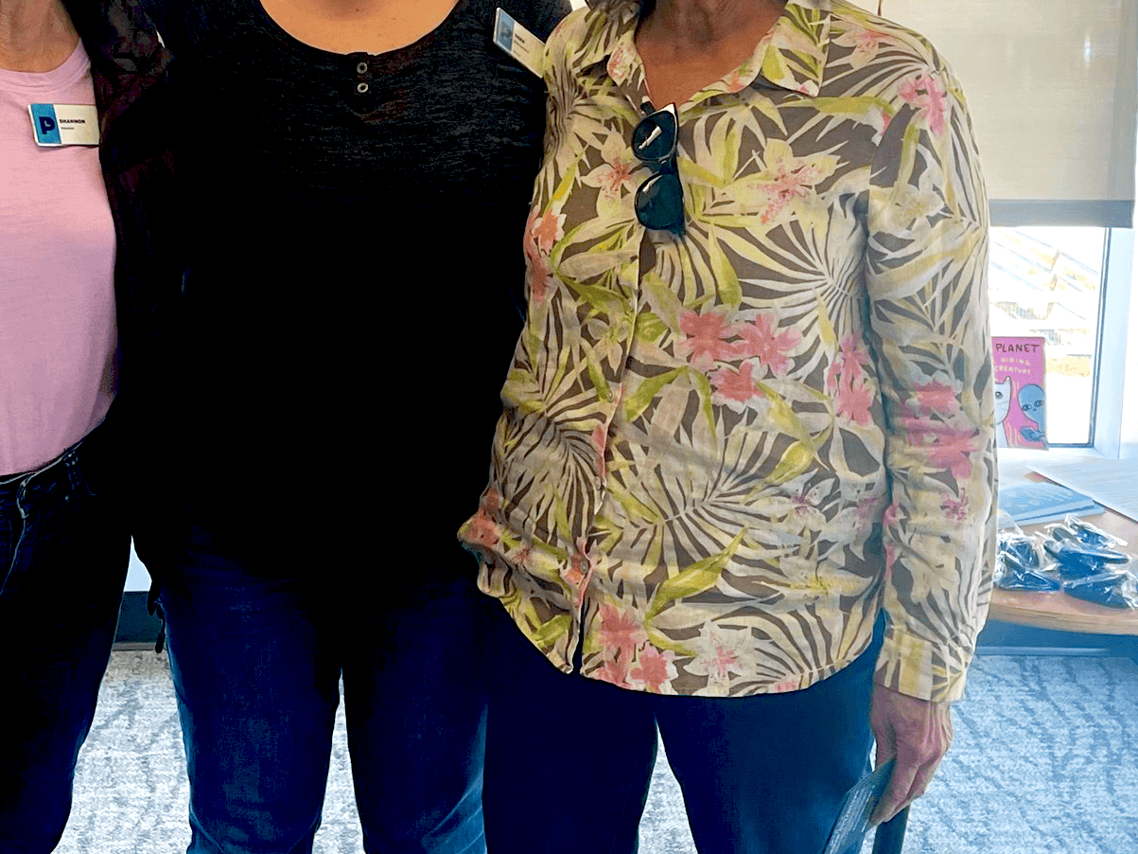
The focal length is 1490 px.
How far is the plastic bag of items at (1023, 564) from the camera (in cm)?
221.1
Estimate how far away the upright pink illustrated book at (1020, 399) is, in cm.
283.0
